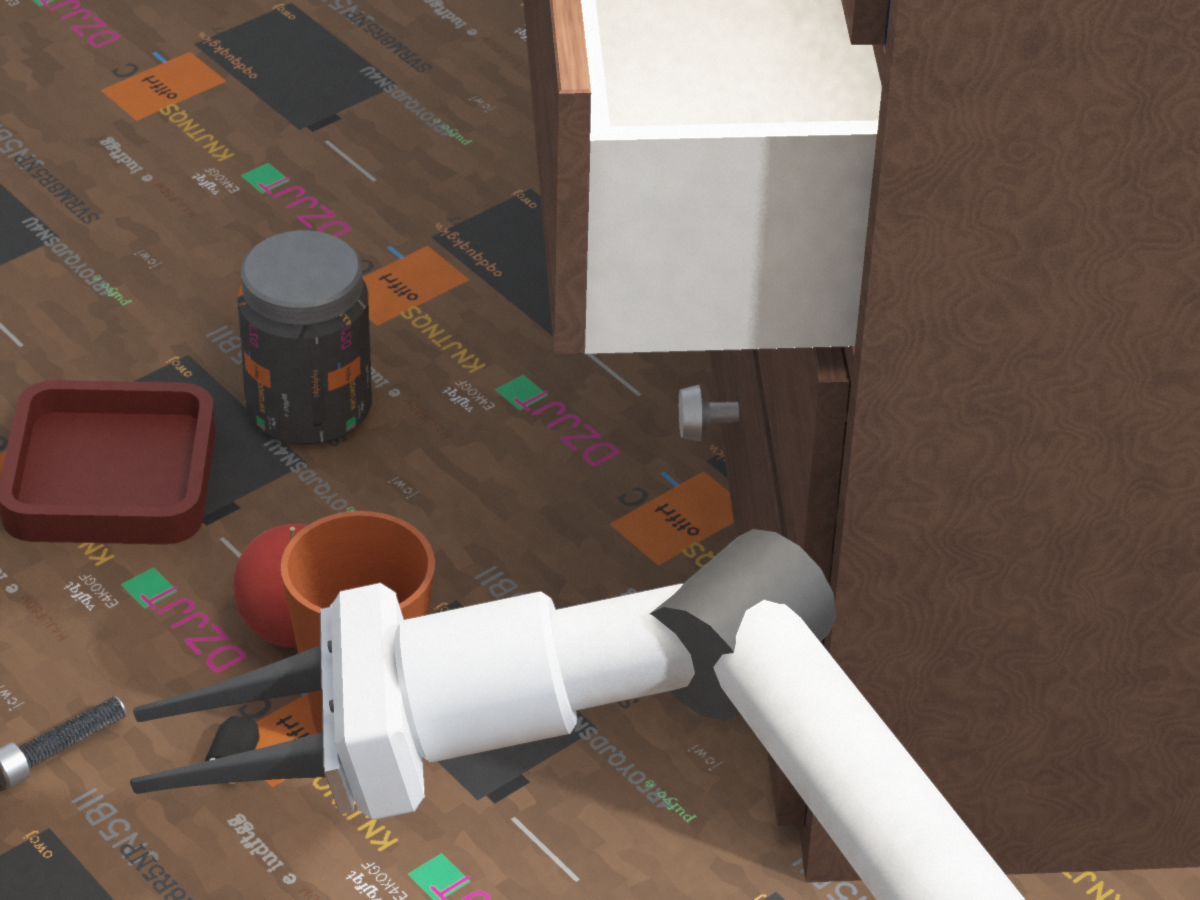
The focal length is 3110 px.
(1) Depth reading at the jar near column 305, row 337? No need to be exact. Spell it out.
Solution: five feet
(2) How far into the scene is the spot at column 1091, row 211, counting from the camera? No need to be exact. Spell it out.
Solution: four feet
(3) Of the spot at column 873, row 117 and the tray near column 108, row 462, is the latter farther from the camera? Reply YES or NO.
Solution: YES
